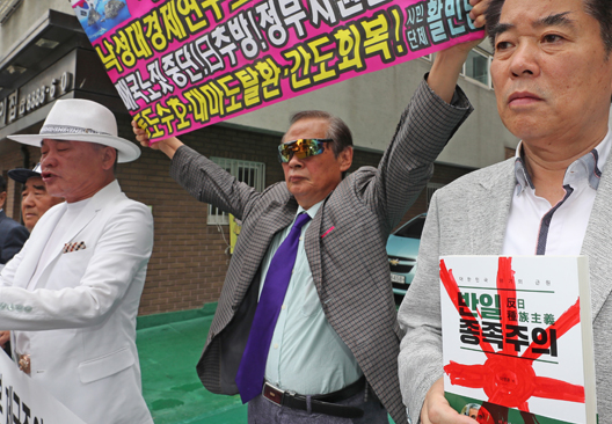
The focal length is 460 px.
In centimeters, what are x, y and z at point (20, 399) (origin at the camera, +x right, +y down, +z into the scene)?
(-122, 80, 209)

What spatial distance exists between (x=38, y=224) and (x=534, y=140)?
254 centimetres

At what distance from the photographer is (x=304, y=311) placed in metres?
1.91

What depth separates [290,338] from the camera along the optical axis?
6.25 ft

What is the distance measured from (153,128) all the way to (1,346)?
4.33 ft

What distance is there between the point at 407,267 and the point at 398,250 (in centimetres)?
45

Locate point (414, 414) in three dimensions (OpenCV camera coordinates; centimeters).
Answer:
(24, 45, 104)

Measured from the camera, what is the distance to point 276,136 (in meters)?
8.17

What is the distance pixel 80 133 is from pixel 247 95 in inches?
34.1

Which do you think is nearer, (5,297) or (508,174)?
(508,174)

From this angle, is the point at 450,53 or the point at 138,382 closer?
the point at 450,53

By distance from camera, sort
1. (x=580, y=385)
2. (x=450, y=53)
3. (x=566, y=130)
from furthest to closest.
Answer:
(x=450, y=53) > (x=566, y=130) > (x=580, y=385)

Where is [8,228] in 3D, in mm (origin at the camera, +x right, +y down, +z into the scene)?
(-2534, 139, 4117)

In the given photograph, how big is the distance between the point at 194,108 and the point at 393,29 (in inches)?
46.0

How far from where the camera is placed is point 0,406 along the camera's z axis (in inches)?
89.7

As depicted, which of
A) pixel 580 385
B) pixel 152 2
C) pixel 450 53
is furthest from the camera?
pixel 152 2

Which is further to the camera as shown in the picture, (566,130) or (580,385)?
(566,130)

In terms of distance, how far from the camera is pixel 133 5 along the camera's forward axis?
2.37 metres

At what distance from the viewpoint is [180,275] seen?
7.28 metres

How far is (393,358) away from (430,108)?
0.92 metres

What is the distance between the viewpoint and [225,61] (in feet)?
6.92

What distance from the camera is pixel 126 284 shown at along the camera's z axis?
2.12 metres

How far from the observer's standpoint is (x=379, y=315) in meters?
1.75
